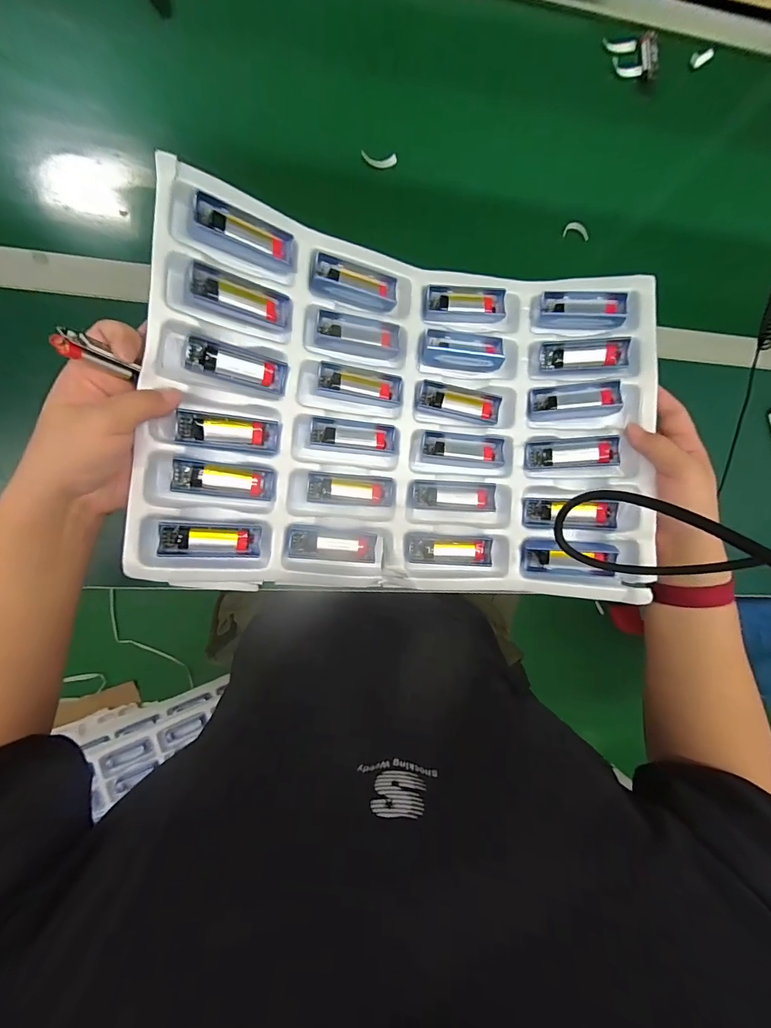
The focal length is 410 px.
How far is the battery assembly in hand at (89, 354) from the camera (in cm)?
27.9
